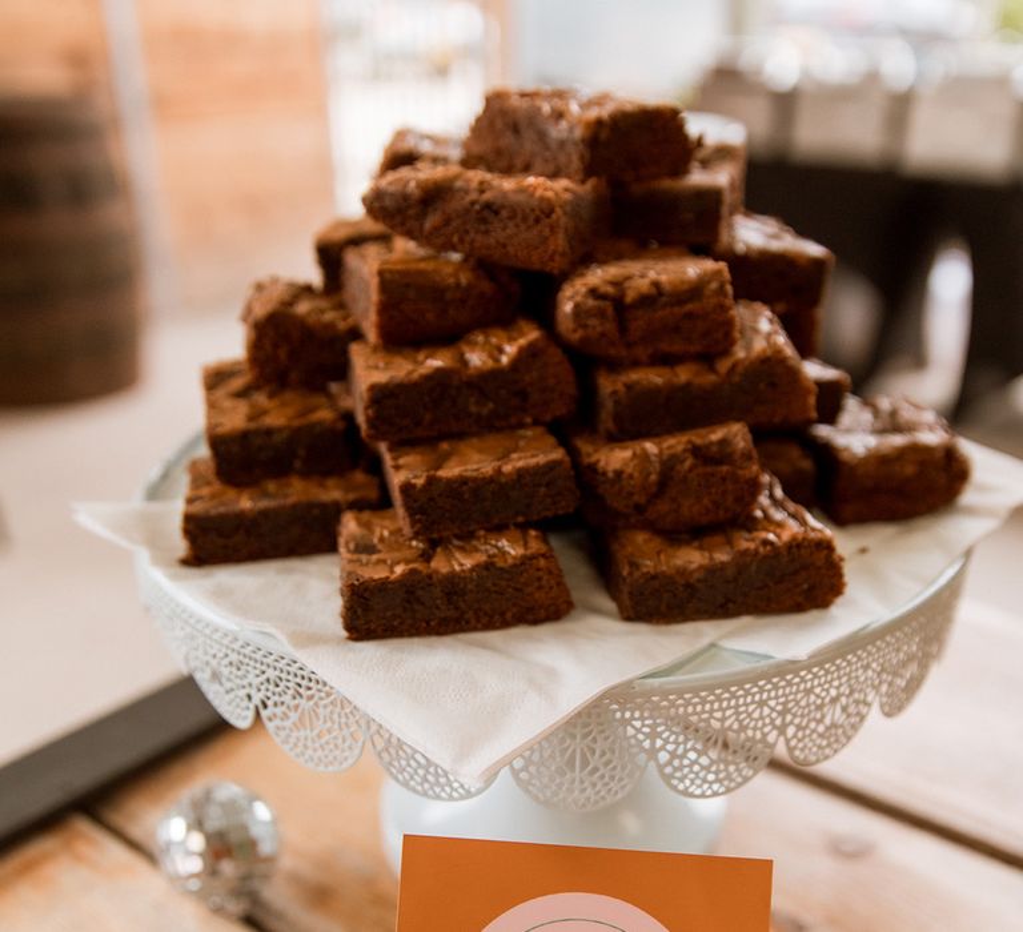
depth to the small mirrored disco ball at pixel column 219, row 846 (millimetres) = 527
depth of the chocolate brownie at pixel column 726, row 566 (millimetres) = 492
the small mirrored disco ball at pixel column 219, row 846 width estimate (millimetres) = 46
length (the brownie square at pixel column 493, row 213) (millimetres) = 83
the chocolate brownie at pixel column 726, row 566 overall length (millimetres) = 74
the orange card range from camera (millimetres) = 437
